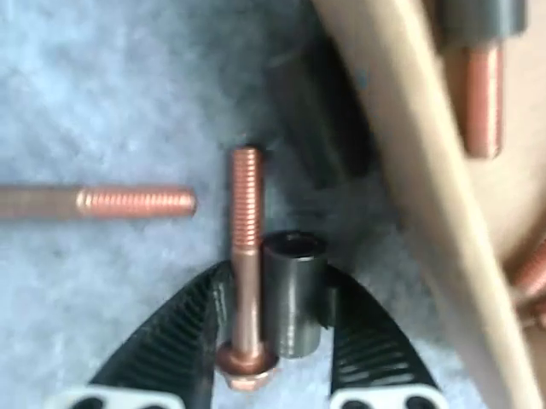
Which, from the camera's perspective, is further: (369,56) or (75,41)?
(75,41)

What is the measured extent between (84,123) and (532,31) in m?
0.119

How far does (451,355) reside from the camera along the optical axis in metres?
0.135

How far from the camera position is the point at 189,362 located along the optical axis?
0.271 ft

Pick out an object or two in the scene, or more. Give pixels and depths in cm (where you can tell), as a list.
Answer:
- cardboard box (426, 170)
- bolt (246, 247): 10.5 cm
- carpet (103, 85): 10.1 cm
- sleeve (294, 298): 10.5 cm

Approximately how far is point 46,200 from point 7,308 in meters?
0.046

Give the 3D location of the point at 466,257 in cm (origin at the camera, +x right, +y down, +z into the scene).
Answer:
(3.1, 0.9, 6.5)

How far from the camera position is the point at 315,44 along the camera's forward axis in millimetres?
98

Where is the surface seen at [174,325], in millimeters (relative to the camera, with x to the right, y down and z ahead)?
(-26, 29, 93)

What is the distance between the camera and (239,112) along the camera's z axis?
0.104 metres

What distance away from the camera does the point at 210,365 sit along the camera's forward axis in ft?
0.303

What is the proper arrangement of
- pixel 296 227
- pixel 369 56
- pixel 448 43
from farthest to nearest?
pixel 296 227, pixel 448 43, pixel 369 56

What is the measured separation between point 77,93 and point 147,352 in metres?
0.068

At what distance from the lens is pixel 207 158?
10.8 cm

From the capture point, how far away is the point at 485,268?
6.4 cm

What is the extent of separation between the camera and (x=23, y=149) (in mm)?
106

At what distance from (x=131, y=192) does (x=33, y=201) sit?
0.026 meters
